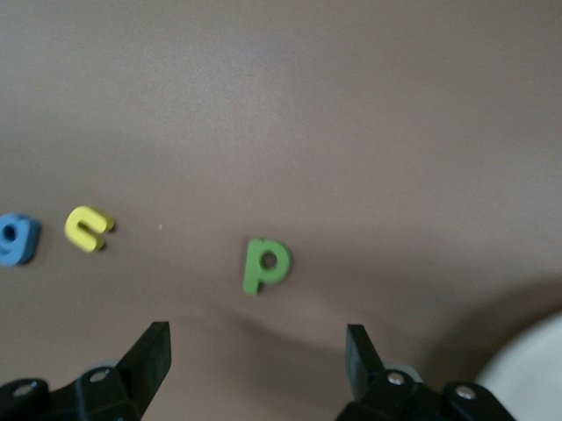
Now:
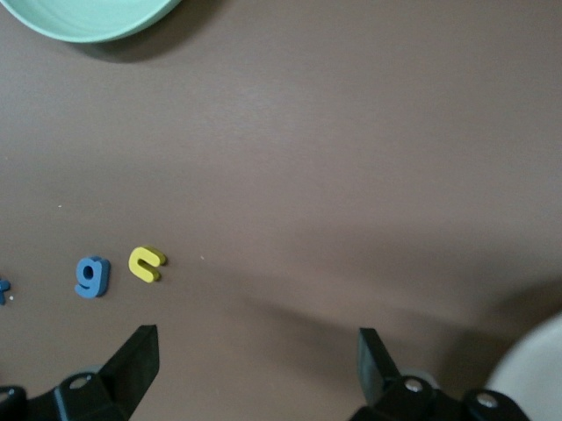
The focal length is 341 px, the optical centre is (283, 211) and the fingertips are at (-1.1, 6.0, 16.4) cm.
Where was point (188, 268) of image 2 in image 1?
[142, 238]
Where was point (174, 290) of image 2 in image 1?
[121, 264]
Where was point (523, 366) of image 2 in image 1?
[508, 376]
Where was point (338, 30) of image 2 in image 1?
out of view
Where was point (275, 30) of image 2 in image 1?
out of view
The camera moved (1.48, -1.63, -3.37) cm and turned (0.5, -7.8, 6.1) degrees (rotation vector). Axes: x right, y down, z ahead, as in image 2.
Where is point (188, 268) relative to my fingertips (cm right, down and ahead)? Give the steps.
Same point in image 1: (142, 238)
Lens distortion: small
Corrected for the turn = (142, 238) rotated by (-0.5, 7.8, -6.1) degrees = (197, 252)
Parallax in y = 252 − 268 = -16 px
Pixels from centre = 252 − 211 = 41 px
Depth = (focal length × move down − pixels from centre × move ahead) ÷ parallax = (341 × (-1.63) − 41 × (-3.37)) ÷ (-16) = (-555.83 − (-138.17)) ÷ (-16) = -417.66 ÷ (-16) = 26.1 cm
Right of the camera = (x − centre x) × depth ÷ focal length = (188 − 283) × 26.1 ÷ 341 = -7.3 cm
Down from the camera = (y − centre y) × depth ÷ focal length = (268 − 211) × 26.1 ÷ 341 = 4.4 cm
Offset = (right, down, depth) − fingertips = (-7.3, 4.4, 26.1) − (-1.1, 6.0, 16.4) = (-6.2, -1.6, 9.7) cm
If I closed now, would that point be between the fingertips? no
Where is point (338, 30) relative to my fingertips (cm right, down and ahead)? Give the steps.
Same point in image 1: out of view, so can't triangulate
Depth by eye ≈ 21.4 cm
Right of the camera = (x − centre x) × depth ÷ focal length = (338 − 283) × 21.4 ÷ 341 = 3.5 cm
Down from the camera = (y − centre y) × depth ÷ focal length = (30 − 211) × 21.4 ÷ 341 = -11.4 cm
Offset = (right, down, depth) − fingertips = (3.5, -11.4, 21.4) − (-1.1, 6.0, 16.4) = (4.6, -17.4, 5.0) cm
If I closed now, would that point be between the fingertips? no
